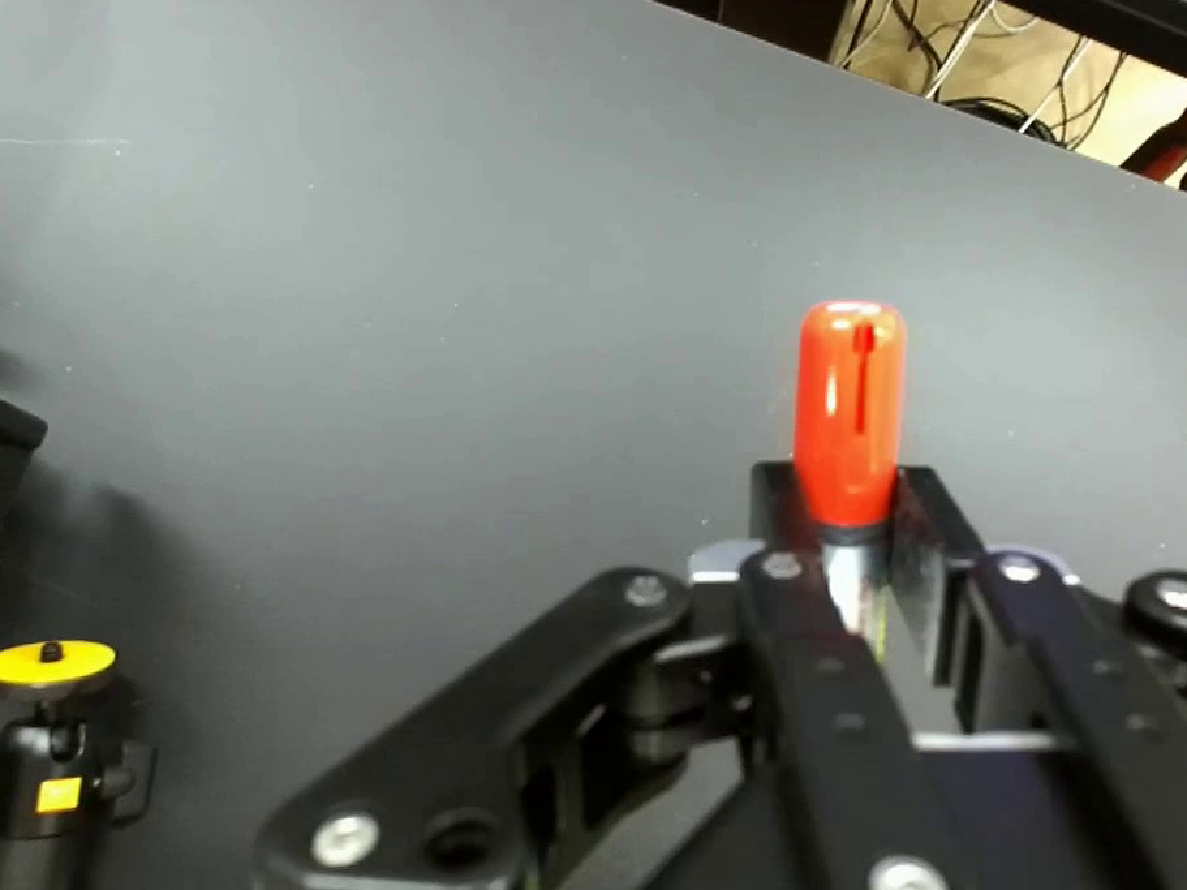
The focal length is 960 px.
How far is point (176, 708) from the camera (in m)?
0.322
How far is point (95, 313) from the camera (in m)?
0.355
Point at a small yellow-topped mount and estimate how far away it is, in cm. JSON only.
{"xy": [51, 670], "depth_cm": 28.2}
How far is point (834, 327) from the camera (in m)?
0.155
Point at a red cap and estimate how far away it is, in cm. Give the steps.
Position in the image: (850, 379)
Opposite edges: (840, 527), (855, 301)
Size in pixels = sqrt((855 - 840)^2 + (527 - 301)^2) = 226 px
Physical size: about 3.8 cm
Distance = focal length * physical size / size in pixels = 960 * 3.8 / 226 = 16.1 cm
